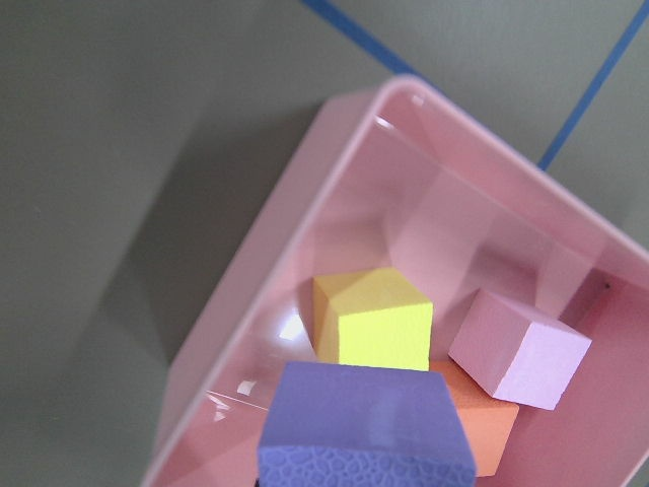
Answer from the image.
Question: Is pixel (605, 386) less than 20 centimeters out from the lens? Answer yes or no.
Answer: No.

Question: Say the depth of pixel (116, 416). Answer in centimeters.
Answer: 32.4 centimeters.

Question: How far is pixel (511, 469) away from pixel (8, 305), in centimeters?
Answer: 41.4 centimeters.

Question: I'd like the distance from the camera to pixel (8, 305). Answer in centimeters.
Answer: 28.2 centimeters.

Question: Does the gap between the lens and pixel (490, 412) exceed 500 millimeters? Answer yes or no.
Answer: No.

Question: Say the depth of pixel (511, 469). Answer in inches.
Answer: 16.4 inches.

